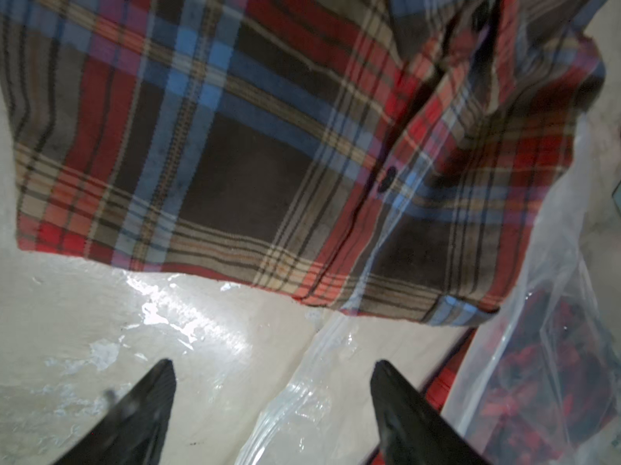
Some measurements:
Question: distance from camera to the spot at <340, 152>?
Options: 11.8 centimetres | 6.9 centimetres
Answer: 11.8 centimetres

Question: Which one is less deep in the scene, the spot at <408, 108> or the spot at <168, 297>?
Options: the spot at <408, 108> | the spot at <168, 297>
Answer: the spot at <408, 108>

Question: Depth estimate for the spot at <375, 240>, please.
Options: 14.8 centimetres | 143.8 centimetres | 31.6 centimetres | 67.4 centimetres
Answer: 14.8 centimetres

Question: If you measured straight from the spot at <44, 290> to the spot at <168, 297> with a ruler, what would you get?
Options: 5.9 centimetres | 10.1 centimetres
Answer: 5.9 centimetres

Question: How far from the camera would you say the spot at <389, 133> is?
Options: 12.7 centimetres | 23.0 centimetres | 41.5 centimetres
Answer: 12.7 centimetres

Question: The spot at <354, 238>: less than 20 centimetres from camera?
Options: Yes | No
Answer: Yes

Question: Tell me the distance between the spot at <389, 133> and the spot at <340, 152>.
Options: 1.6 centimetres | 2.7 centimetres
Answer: 2.7 centimetres

